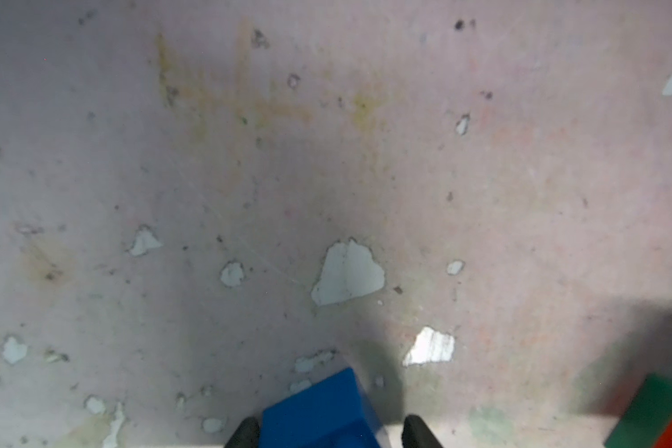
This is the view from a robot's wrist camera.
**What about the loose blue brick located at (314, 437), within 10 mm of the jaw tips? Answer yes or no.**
No.

